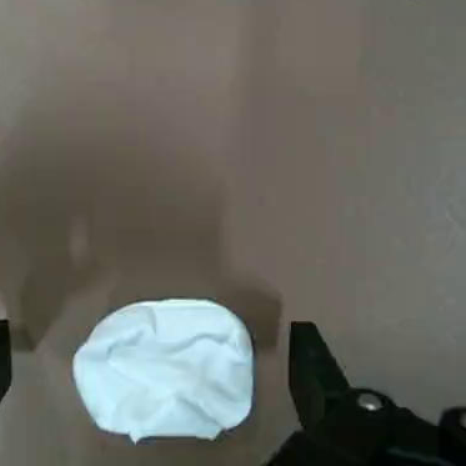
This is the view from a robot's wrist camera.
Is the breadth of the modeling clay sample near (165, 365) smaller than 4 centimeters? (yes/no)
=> no
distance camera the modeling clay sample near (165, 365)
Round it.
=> 5 inches
